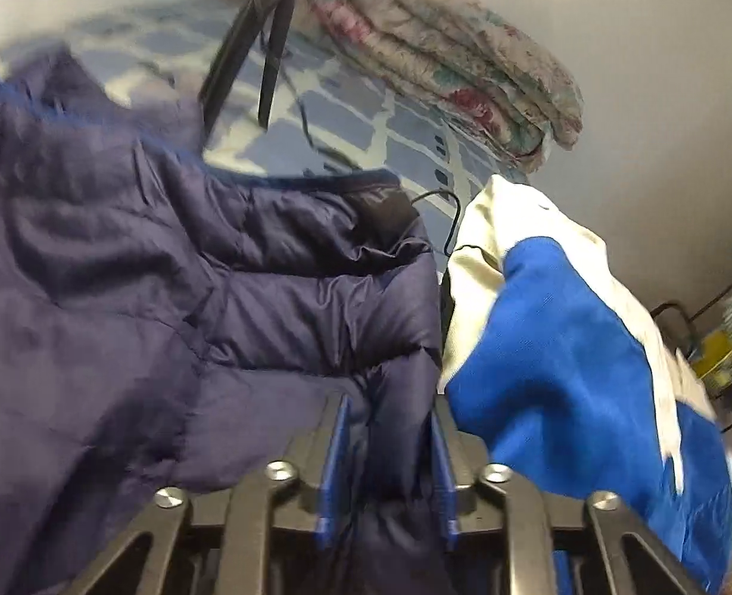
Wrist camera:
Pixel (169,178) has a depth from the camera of 16 cm.
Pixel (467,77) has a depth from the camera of 69 cm.
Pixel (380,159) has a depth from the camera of 42 cm.
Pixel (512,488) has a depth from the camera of 6 cm.
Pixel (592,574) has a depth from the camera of 4 cm.
